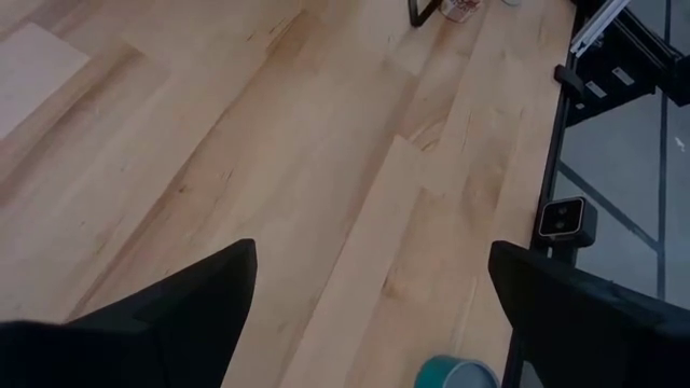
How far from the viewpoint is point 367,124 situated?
13.11 inches

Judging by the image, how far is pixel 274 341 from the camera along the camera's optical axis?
0.25 meters

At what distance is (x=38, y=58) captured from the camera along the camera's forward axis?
0.760ft

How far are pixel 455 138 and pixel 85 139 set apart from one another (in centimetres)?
32.9

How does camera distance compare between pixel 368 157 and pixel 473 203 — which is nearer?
pixel 368 157

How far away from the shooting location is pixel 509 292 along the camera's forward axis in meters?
0.10

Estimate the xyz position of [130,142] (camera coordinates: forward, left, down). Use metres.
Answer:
(0.242, 0.151, -0.038)

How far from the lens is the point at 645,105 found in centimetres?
243.0

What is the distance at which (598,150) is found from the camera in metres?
2.03

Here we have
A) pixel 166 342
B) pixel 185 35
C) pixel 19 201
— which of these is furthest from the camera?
pixel 185 35

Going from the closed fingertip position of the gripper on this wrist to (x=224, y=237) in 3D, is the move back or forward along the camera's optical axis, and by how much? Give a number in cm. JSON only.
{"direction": "forward", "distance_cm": 14.4}

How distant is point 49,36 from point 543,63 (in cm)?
55.5

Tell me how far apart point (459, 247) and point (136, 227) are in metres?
0.28

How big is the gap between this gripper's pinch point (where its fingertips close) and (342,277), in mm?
180

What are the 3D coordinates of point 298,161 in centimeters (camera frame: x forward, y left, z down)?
(29.3, 4.1, -3.0)

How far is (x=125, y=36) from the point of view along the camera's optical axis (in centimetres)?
26.0

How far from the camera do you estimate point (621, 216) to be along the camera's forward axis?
6.435ft

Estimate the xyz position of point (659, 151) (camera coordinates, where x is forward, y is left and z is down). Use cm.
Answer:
(234.5, -211.9, -31.3)

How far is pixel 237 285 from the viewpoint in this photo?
0.09m

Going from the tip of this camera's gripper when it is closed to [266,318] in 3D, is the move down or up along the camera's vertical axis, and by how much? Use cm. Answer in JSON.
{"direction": "down", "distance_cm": 6.8}

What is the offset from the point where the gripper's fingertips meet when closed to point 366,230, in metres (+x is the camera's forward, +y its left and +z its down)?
(0.194, -0.006, 0.009)

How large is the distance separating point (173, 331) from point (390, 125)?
1.006 ft

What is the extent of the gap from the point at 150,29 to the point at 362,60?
0.617 feet

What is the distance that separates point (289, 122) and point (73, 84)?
15.2 cm

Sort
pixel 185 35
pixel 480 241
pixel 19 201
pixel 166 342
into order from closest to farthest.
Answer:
pixel 166 342 → pixel 19 201 → pixel 185 35 → pixel 480 241

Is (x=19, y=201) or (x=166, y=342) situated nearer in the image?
(x=166, y=342)

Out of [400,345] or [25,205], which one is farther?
[400,345]
